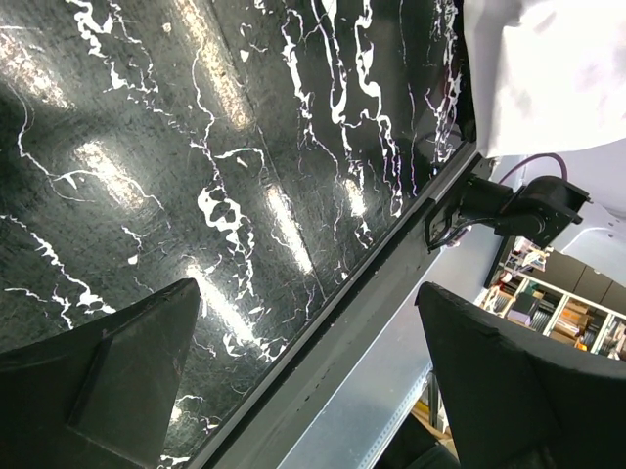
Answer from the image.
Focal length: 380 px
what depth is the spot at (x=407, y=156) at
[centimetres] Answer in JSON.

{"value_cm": 41.9}

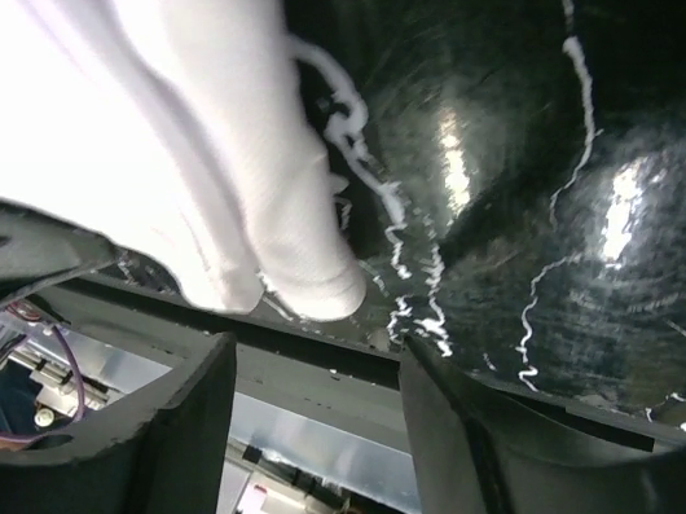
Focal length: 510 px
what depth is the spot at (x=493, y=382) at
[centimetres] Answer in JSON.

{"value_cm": 19.2}

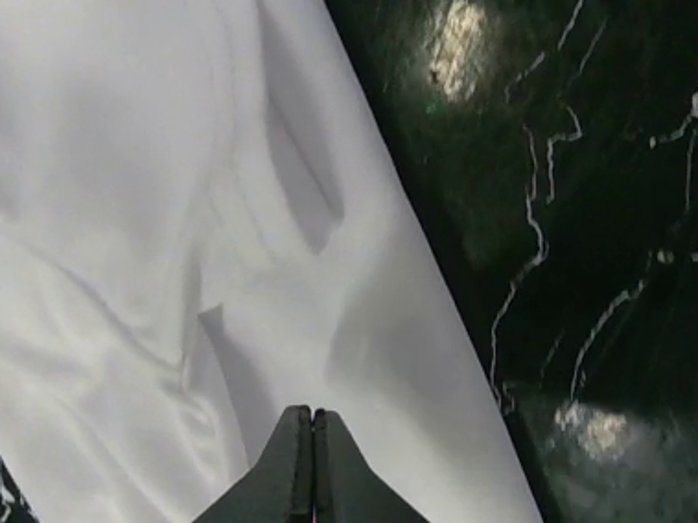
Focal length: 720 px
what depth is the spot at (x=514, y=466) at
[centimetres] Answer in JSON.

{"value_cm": 14.7}

